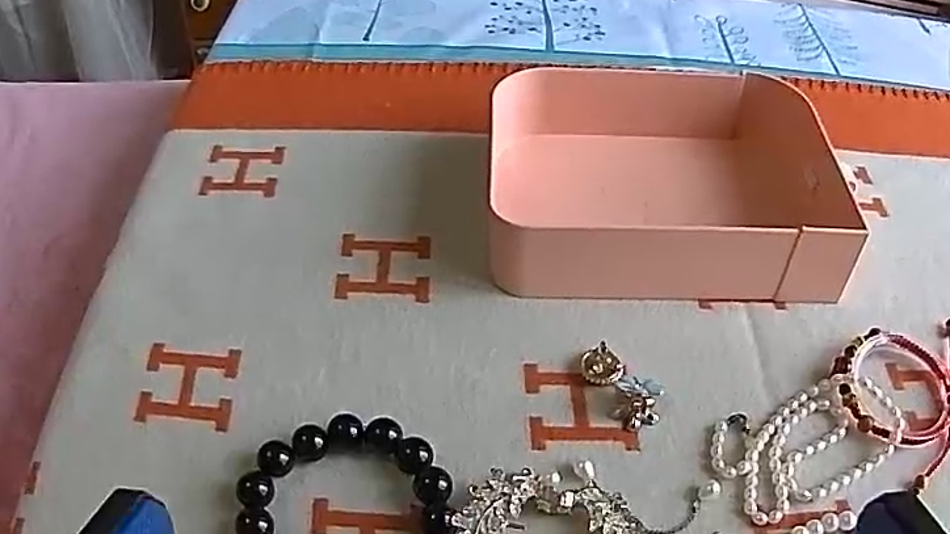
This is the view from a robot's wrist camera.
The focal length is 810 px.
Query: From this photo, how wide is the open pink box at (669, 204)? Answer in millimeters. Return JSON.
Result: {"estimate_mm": 192}
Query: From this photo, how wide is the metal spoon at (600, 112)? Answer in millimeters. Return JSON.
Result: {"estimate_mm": null}
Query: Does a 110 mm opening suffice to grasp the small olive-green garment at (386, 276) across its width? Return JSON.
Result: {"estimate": null}
